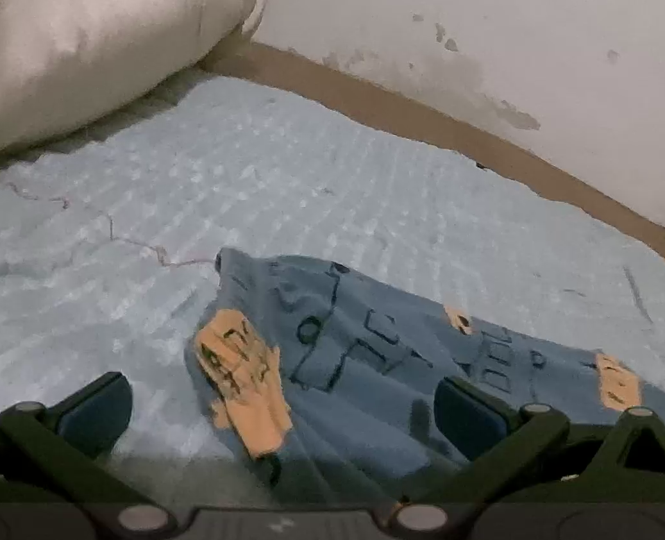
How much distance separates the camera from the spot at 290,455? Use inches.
5.1
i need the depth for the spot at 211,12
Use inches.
21.3
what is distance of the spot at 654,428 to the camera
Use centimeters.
8.0
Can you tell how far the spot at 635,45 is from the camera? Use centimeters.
115.7
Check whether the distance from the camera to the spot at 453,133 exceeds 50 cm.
Yes.
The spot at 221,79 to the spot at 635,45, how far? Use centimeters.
132.0
